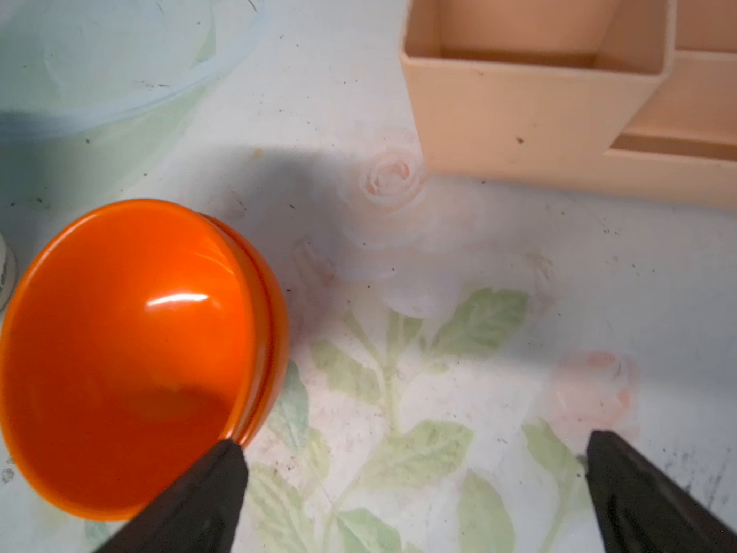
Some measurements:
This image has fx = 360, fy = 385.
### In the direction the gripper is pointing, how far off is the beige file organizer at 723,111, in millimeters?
110 millimeters

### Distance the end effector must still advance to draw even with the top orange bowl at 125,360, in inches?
2.8 inches

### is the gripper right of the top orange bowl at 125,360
Yes

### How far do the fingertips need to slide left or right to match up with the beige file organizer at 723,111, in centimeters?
14.5 centimeters to the right

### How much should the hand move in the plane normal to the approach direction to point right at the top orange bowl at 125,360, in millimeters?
139 millimeters to the left and 42 millimeters down

